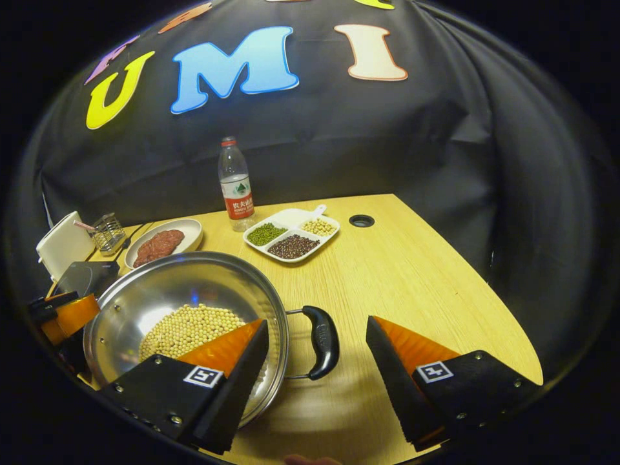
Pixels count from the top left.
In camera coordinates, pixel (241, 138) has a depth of 0.460 m.
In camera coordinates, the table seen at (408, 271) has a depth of 0.278 m.
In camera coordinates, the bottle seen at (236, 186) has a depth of 0.390 m.
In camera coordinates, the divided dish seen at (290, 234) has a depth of 0.391 m.
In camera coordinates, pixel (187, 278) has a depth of 0.236 m.
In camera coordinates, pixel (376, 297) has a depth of 0.244 m.
